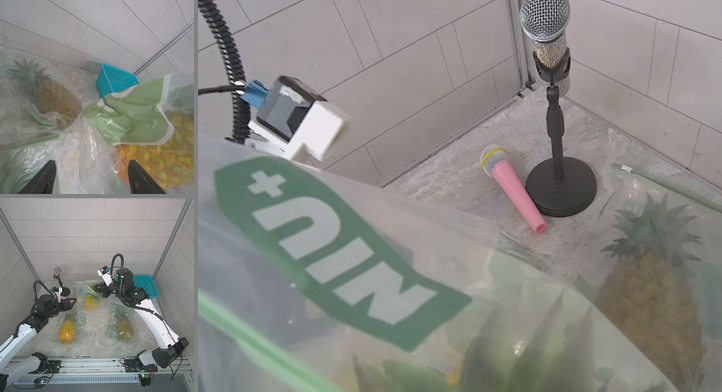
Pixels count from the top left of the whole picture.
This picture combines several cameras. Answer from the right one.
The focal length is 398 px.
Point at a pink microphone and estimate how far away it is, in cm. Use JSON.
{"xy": [511, 189], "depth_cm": 64.3}
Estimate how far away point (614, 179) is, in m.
0.630
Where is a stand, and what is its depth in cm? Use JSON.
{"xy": [554, 123], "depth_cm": 55.6}
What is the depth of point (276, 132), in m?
0.267
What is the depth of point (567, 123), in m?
0.758
